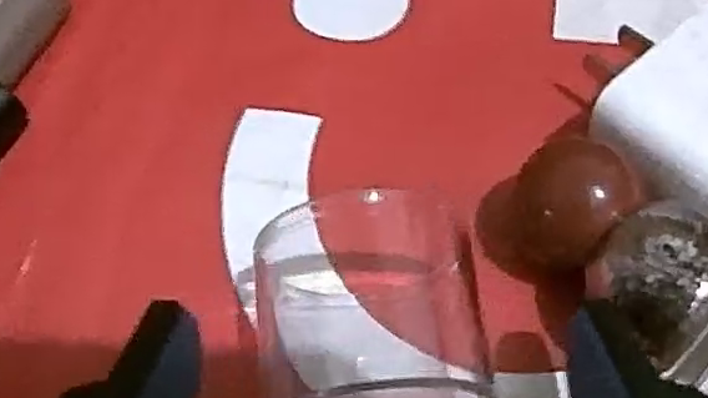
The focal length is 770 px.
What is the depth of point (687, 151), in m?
0.134
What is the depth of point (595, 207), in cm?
13.4
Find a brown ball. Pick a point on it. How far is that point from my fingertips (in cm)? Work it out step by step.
Where the fingertips would meet: pixel (386, 330), depth ≈ 12.9 cm
Brown ball: pixel (575, 186), depth ≈ 13.7 cm
Forward = object depth − fingertip depth = 13.7 − 12.9 = 0.8 cm
Right of the fingertips ≈ 3.5 cm
Down from the fingertips ≈ -2.4 cm
Distance = √(forward² + right² + down²) = √(0.8² + 3.5² + (-2.4)²) = 4.3 cm
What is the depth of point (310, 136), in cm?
18.1
